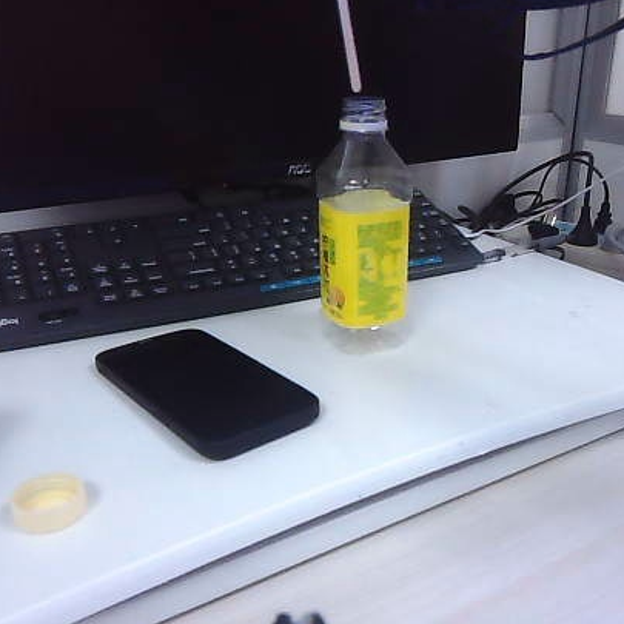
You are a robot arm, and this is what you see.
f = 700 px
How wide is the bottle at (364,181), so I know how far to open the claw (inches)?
2.4 inches
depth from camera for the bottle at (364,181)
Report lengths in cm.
45.6 centimetres
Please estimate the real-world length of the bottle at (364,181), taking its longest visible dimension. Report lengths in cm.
16.1 centimetres
